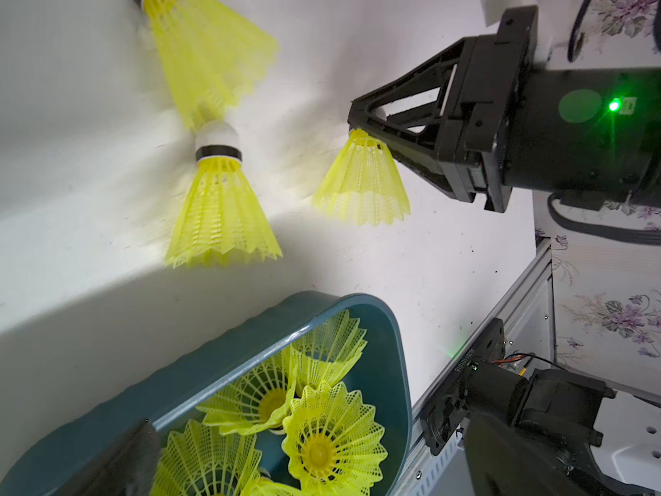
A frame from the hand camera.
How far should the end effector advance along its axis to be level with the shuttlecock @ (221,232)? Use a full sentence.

The approach-axis offset between the TCP and the shuttlecock @ (221,232) is 8.5 cm.

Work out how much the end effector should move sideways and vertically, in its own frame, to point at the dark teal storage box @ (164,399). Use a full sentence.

To line the gripper up with the dark teal storage box @ (164,399) in its own frame, it should move 7.1 cm left and 3.7 cm down.

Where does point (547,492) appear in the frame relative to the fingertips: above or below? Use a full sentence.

In the frame, point (547,492) is below the fingertips.

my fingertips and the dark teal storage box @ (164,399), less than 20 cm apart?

yes

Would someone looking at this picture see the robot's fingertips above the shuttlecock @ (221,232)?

No.

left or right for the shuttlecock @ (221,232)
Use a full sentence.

The shuttlecock @ (221,232) lies to the gripper's left.

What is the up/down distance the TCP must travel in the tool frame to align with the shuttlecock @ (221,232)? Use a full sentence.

On the wrist cam picture, the shuttlecock @ (221,232) is away from where the fingers aim, vertically, by 2.2 cm up.

